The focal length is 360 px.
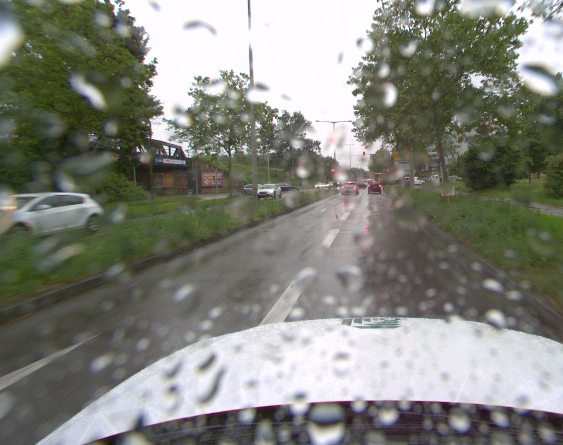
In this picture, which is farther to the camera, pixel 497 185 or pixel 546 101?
pixel 546 101

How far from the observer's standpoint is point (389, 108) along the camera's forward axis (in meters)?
30.2

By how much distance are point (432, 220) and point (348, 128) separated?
110 ft

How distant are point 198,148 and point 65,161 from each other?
443 inches

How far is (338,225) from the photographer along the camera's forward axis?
495 inches

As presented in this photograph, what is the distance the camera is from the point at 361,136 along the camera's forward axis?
44.1m

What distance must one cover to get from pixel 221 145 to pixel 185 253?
103ft

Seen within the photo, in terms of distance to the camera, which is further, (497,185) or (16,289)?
(497,185)

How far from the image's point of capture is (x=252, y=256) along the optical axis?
7.99 m

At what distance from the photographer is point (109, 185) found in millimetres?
40380

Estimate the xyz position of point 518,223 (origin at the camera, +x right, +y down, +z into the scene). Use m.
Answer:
(4.52, 0.07, 6.16)

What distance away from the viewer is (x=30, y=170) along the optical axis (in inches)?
1224

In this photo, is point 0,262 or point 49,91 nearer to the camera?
point 0,262

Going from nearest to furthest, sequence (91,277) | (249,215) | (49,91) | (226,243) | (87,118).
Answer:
(91,277) → (226,243) → (249,215) → (49,91) → (87,118)

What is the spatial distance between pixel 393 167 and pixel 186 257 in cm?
4788

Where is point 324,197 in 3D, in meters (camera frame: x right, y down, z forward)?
(3.91, -2.12, 31.78)

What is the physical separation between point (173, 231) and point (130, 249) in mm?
1464

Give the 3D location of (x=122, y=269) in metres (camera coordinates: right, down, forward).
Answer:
(-2.54, 0.73, 7.01)

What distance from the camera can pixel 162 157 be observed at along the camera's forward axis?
64155 millimetres

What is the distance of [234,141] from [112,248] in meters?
32.0

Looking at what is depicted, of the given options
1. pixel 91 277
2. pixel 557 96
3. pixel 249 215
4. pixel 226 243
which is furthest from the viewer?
pixel 557 96

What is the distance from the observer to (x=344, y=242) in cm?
894

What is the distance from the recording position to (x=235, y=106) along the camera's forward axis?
34.1 meters
